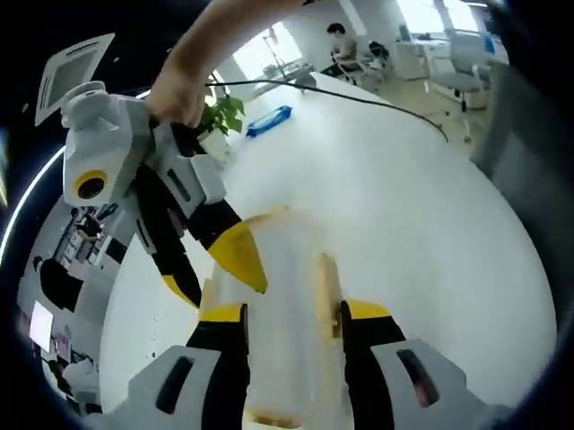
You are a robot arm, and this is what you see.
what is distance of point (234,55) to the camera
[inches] Approx. 119.9 in.
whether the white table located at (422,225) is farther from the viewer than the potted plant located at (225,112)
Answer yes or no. No.
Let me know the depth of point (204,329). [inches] Approx. 2.8 in.
